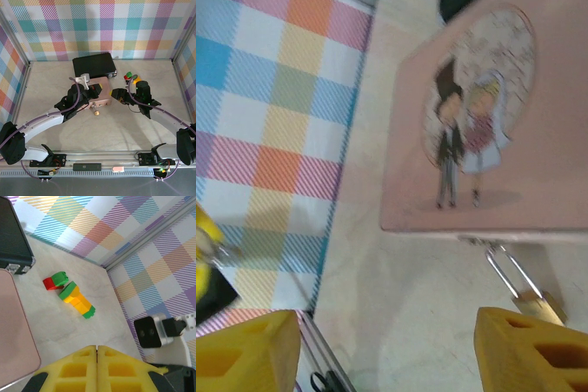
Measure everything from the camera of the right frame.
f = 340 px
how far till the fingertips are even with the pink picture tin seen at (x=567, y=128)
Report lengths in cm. 10.2
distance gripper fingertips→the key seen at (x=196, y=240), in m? 0.080
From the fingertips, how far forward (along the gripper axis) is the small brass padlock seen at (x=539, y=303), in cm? 11.3
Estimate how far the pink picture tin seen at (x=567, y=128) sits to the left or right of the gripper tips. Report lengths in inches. 3.6 right
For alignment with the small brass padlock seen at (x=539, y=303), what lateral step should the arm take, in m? 0.109 right
